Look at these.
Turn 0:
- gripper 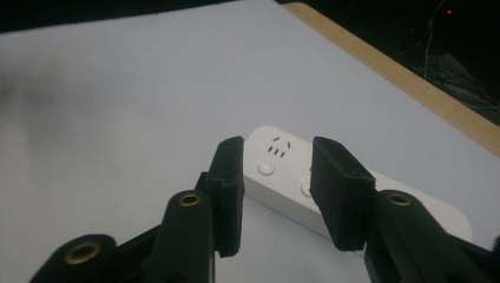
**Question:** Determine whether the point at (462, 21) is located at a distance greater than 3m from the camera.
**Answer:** no

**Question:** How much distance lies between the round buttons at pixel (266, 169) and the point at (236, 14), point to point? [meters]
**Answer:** Around 0.392m.

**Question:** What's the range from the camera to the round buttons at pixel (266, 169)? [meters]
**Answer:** Close to 0.225m.

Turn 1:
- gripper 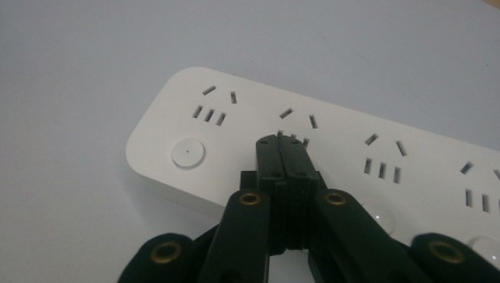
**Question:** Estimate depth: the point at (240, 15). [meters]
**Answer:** It's about 0.213m away.

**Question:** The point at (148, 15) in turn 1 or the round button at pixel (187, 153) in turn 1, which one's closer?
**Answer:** the round button at pixel (187, 153) in turn 1

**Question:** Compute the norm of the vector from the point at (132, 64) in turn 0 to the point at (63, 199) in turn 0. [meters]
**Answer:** approx 0.217m

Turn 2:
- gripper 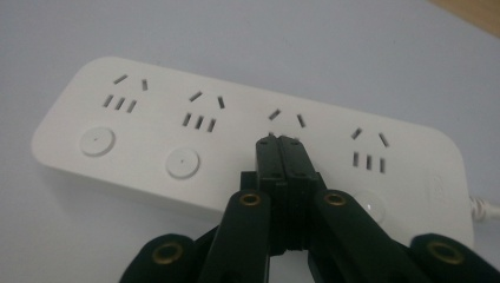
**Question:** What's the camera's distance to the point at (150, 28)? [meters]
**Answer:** I'd say 0.198m.

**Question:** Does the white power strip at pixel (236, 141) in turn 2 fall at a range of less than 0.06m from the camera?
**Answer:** no

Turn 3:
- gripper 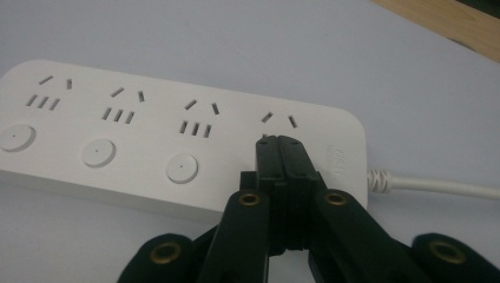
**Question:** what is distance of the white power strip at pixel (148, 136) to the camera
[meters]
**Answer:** That's 0.129m.

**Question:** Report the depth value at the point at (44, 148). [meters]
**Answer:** 0.124m from the camera.

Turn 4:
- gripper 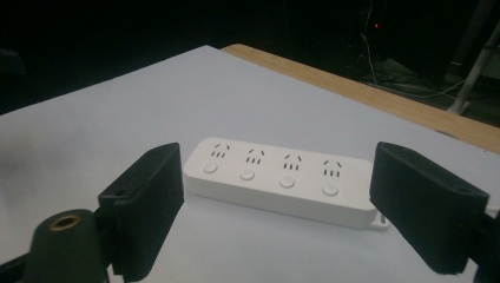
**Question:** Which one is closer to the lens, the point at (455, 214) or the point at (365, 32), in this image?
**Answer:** Pretty sure it's the point at (455, 214).

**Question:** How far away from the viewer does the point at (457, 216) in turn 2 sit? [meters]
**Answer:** Maybe 0.111m.

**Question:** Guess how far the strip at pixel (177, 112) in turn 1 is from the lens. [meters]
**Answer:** Somewhere near 0.128m.

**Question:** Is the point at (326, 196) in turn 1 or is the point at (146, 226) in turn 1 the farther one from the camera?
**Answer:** The point at (146, 226) in turn 1 is farther.

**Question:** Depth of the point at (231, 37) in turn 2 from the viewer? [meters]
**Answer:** 0.198m or so.

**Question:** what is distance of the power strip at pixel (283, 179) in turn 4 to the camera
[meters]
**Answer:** Maybe 0.259m.

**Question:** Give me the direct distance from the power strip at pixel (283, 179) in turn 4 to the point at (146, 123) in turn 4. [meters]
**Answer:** Estimated: 0.256m.

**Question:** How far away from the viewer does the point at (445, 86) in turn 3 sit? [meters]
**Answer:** Close to 0.195m.

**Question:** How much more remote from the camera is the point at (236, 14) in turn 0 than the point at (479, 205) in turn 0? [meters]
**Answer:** Around 0.249m, I think.

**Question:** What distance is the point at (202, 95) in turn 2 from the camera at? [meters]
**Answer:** That's 0.134m.

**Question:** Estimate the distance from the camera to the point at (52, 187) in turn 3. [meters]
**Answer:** It's 0.132m away.

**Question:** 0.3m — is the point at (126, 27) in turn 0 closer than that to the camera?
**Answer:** no

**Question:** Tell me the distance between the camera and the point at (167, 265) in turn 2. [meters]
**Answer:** The camera is 0.052m from the point at (167, 265) in turn 2.

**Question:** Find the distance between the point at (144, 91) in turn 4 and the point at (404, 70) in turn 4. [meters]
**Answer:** Just about 2.097m.

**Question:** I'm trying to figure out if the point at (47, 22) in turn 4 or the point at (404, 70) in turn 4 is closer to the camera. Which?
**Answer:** The point at (47, 22) in turn 4, by the look of it.

